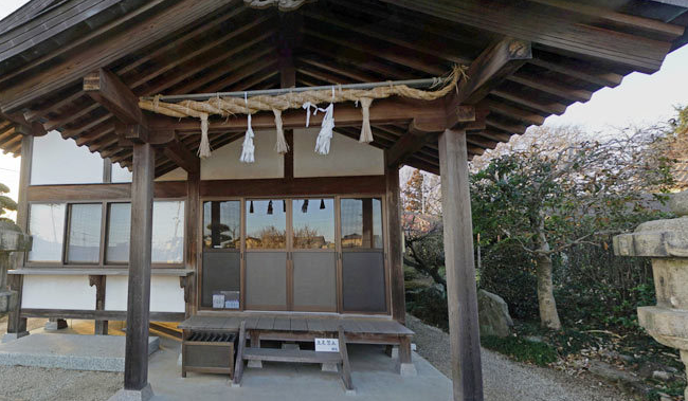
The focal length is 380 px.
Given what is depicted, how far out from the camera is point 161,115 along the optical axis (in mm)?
3681

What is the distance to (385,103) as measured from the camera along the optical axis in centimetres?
359

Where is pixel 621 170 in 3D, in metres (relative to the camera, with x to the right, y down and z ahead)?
(4.53, -0.54, 6.67)

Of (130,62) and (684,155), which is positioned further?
(684,155)

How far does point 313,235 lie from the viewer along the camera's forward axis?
18.5ft

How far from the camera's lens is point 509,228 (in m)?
6.76

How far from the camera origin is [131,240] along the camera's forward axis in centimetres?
354

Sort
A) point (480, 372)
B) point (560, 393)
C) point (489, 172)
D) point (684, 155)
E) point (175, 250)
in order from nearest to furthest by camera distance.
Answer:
point (480, 372) < point (560, 393) < point (175, 250) < point (489, 172) < point (684, 155)

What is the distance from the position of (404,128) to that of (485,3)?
6.52 ft

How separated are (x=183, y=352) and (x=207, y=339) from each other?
0.29 m

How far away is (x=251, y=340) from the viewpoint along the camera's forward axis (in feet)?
15.4

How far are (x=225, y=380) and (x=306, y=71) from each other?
366 cm

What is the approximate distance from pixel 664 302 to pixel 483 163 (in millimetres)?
7008

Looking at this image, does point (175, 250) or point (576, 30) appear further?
point (175, 250)

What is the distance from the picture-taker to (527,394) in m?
4.34

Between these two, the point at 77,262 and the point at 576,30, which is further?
the point at 77,262

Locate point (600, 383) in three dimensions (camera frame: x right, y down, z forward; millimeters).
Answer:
(2929, 2084, 4801)

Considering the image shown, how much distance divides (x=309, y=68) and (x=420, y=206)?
9416mm

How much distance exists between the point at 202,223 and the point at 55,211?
2.59 meters

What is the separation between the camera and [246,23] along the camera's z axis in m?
3.39

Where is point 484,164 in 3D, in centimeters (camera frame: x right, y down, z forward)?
(349, -99, 1005)

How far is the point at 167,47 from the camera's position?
3.16 meters

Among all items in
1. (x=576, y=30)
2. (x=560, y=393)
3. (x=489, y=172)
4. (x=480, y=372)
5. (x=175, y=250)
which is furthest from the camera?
(x=489, y=172)
